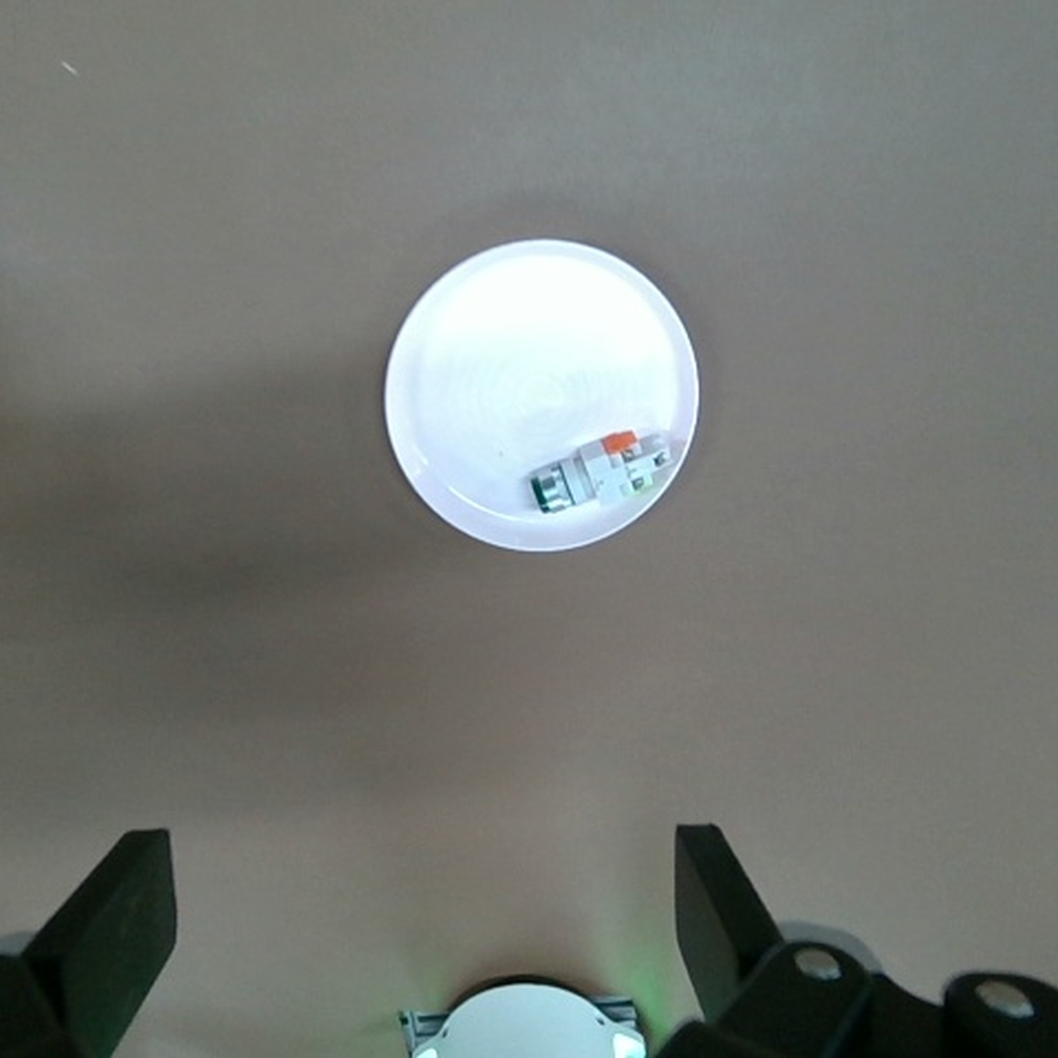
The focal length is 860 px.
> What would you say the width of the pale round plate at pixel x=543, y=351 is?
Roughly 18.3 cm
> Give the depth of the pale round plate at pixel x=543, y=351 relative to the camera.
Roughly 50.2 cm
